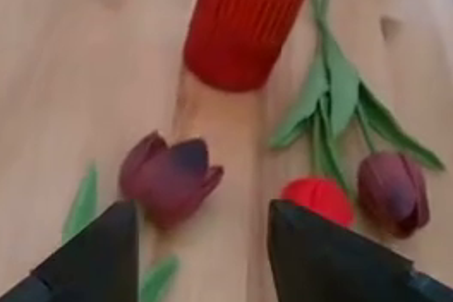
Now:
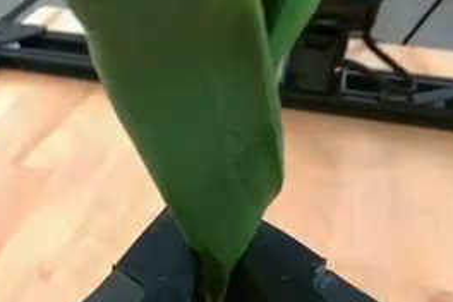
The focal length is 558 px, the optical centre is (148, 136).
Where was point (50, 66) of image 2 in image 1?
out of view
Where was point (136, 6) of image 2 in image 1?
out of view
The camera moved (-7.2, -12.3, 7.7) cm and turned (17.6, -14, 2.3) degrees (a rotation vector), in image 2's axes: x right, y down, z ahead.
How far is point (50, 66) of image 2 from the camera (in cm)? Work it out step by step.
Match in image 1: out of view, so can't triangulate
Depth by eye ≈ 62.2 cm
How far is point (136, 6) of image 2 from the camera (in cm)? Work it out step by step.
Match in image 1: out of view, so can't triangulate
Depth by eye ≈ 6.4 cm
